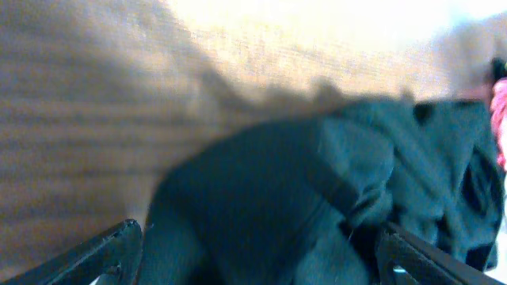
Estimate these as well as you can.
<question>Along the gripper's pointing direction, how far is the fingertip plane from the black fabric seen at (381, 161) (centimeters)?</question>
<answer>I'd say 5.3 centimeters.</answer>
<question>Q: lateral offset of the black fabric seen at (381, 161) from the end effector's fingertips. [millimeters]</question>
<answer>For the black fabric seen at (381, 161): 71 millimeters right.</answer>
